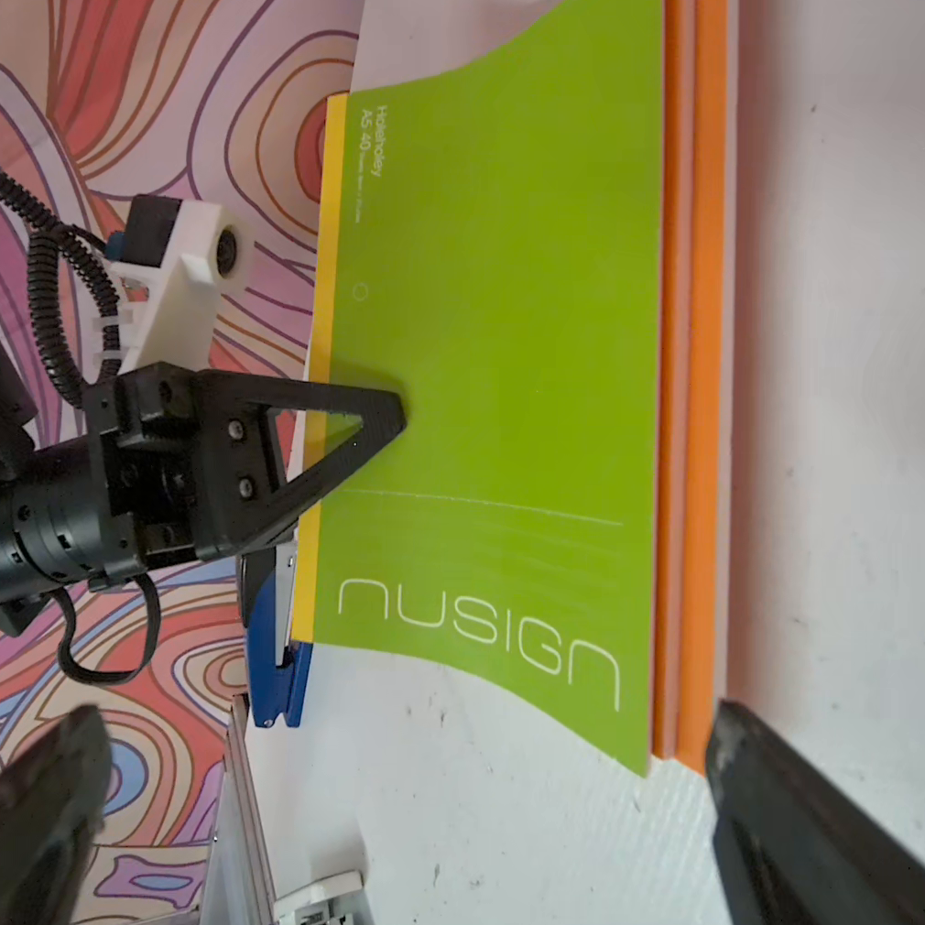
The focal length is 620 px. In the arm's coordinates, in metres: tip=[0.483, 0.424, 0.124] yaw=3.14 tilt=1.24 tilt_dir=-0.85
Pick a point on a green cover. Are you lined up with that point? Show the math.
Green cover: pixel (485, 539)
Going straight down, the gripper lands at: (828, 701)
Error right in the image ≈ -0.092 m
Error up in the image ≈ 0.040 m
Image right, in the arm's axes = (cos(yaw), sin(yaw)) = (cos(3.14), sin(3.14)) = (-1.000, 0.002)
Image up, in the arm's axes = (-sin(yaw), cos(yaw)) = (-0.002, -1.000)
Move = error right × image right + error up × image up = -0.092 × (-1.000, 0.002) + 0.040 × (-0.002, -1.000) = (0.092, -0.040) m
Target = tip + move = (0.483, 0.424) + (0.092, -0.040) = (0.575, 0.384) m
Length of the move = √(0.092² + (-0.040)²) = 0.100 m
Lined up (within 0.02 m)? 0.100 ≥ 0.02, so no
